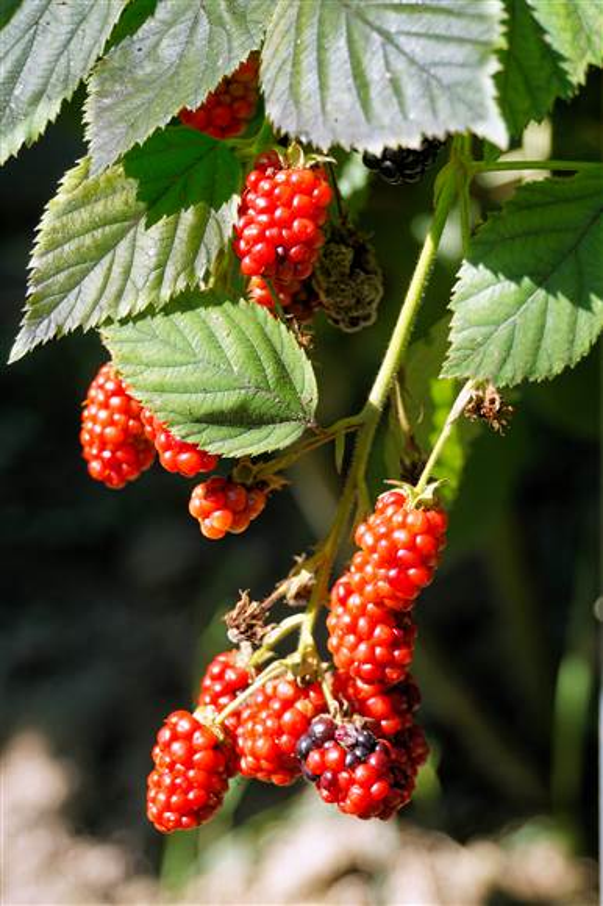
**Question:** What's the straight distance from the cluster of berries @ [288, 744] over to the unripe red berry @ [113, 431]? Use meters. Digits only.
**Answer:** 0.073

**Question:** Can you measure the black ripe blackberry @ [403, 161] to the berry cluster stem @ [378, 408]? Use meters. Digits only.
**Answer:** 0.048

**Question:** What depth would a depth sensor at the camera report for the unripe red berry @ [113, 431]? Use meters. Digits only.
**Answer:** 0.393

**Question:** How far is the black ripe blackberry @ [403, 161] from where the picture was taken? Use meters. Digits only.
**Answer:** 0.368

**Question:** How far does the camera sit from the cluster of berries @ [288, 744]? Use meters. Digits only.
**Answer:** 0.376

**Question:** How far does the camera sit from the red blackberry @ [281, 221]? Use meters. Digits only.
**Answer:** 0.355

